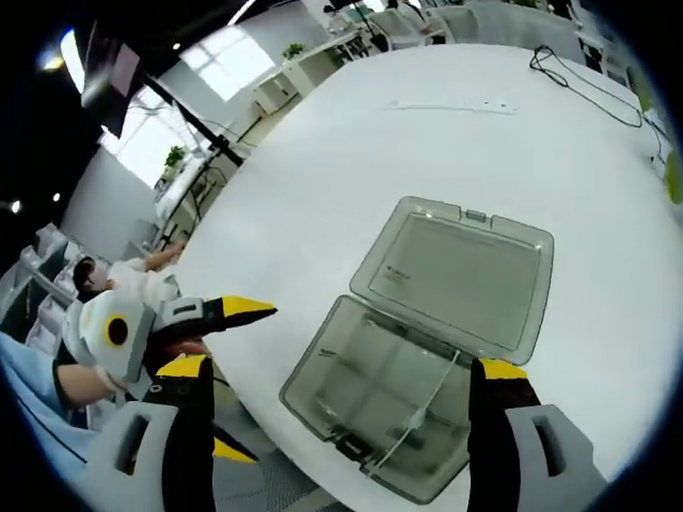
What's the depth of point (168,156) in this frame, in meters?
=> 2.169
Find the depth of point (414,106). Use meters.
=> 0.354
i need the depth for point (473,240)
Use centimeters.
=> 17.8
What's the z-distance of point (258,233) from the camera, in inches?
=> 15.3
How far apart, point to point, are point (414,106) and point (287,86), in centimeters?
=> 467.1
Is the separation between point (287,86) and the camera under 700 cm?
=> Yep.
